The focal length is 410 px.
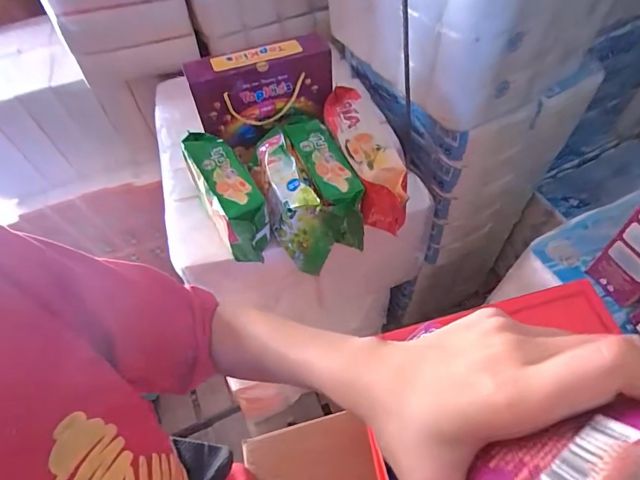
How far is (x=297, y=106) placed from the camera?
753 millimetres

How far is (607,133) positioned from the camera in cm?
136.0

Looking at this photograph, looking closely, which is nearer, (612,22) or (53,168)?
(612,22)

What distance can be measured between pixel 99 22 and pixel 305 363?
93.9cm

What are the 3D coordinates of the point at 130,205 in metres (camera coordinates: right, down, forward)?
(-0.584, -0.107, 1.281)

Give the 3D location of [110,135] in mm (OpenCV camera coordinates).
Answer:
(-566, -283, 1122)

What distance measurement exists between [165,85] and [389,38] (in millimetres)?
537

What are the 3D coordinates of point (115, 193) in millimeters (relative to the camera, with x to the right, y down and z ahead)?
(-614, -139, 1248)

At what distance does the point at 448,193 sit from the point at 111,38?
0.810 meters

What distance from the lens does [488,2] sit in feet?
1.886

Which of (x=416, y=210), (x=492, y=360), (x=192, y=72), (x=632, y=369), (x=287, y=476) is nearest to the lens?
(x=632, y=369)

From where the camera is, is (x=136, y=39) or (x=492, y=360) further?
(x=136, y=39)

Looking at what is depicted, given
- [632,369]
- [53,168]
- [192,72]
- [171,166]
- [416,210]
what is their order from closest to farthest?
[632,369] → [192,72] → [416,210] → [171,166] → [53,168]

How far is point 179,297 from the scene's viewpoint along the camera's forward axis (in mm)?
353

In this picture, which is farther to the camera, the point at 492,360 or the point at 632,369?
the point at 492,360

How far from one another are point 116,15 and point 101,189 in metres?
0.526

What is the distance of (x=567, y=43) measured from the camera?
0.743m

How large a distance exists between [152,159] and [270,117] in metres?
0.583

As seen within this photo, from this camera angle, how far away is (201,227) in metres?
0.741

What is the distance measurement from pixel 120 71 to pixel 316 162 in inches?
23.72

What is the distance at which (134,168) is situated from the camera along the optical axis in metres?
1.211

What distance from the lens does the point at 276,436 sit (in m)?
0.628

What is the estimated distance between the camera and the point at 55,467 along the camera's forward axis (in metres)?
0.205
